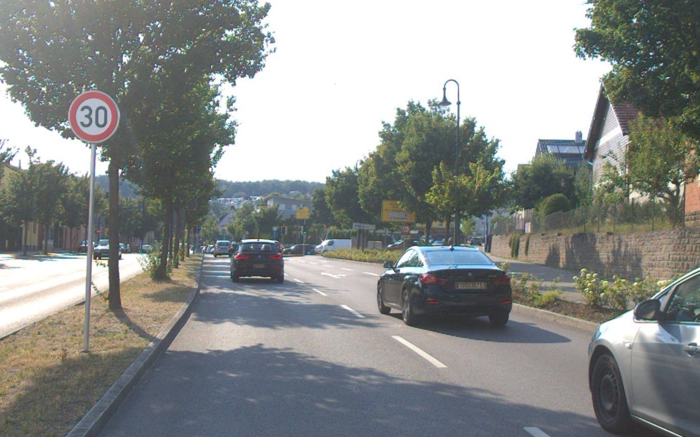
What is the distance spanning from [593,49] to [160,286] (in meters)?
13.7

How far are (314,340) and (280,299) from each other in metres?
8.03

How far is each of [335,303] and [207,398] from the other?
11.4m

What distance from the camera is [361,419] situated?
22.4 ft

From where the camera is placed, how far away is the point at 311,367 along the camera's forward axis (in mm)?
9556

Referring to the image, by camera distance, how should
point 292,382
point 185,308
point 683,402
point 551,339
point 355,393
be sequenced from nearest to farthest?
point 683,402 → point 355,393 → point 292,382 → point 551,339 → point 185,308

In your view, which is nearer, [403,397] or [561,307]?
[403,397]

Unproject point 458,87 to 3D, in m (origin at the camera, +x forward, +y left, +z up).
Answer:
(30.10, -3.98, 4.59)

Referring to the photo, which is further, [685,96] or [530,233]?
[530,233]

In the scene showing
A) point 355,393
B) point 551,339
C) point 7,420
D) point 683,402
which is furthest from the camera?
point 551,339

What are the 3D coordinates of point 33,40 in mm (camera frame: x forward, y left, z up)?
(12368, 4910, 2646)

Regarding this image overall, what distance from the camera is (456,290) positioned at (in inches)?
533

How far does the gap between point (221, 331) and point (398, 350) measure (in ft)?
11.2

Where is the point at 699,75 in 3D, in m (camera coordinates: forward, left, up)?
(10.55, -4.44, 1.73)

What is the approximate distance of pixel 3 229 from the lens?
71760 millimetres

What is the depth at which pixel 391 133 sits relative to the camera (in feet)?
155

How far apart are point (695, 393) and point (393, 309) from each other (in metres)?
11.7

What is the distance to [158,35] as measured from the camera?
1263cm

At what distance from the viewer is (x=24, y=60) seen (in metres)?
13.0

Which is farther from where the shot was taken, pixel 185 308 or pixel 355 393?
pixel 185 308

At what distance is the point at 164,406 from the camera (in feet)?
23.5

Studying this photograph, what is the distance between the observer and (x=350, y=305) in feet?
60.9

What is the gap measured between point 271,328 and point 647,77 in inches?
274
